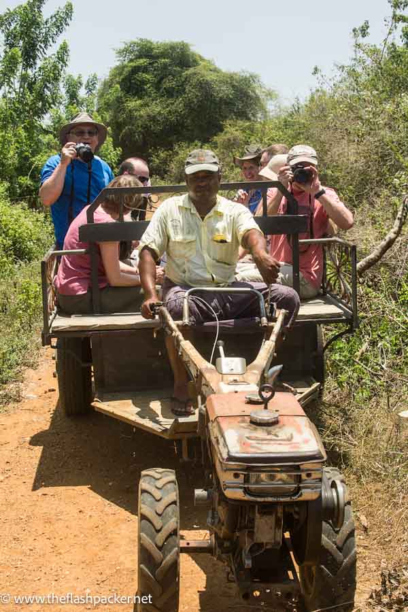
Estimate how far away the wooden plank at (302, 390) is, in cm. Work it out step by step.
Edges: (282, 381), (306, 405)
True span: about 22.1 cm
Apparent span = sqrt((306 - 282)^2 + (405 - 381)^2) = 34 px
Focal length: about 760 px
Distance = focal length * true span / apparent span = 760 * 22.1 / 34 = 494.0 cm
